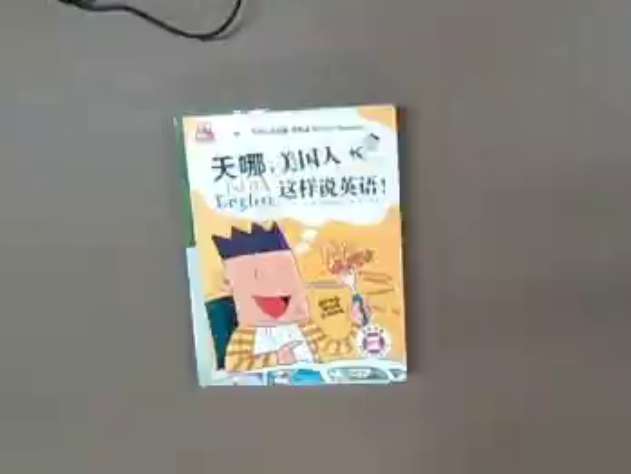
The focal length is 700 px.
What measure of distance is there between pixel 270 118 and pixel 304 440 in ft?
0.978

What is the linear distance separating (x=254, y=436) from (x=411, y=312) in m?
0.193

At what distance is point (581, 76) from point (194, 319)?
39.1 cm

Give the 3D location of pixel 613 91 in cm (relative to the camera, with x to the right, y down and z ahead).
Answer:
(25.1, -12.3, 57.7)

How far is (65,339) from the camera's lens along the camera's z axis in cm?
67.0

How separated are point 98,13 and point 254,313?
28.5cm

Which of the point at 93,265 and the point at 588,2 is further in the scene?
the point at 93,265

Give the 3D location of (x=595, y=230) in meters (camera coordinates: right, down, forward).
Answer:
(0.245, -0.006, 0.596)

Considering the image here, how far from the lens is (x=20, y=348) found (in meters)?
0.677

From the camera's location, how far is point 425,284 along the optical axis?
24.45 inches

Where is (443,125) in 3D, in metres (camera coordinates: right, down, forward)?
(0.110, -0.094, 0.600)

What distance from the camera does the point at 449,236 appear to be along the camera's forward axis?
2.008 ft

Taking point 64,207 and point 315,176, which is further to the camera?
point 64,207

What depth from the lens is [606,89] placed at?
0.578m

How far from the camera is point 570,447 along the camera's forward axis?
24.68 inches

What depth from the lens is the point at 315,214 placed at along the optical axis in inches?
23.46

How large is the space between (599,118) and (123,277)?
441mm

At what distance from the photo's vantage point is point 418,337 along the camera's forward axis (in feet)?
2.063

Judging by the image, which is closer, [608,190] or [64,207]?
[608,190]

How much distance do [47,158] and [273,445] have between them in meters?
0.331

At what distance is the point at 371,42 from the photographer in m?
0.598
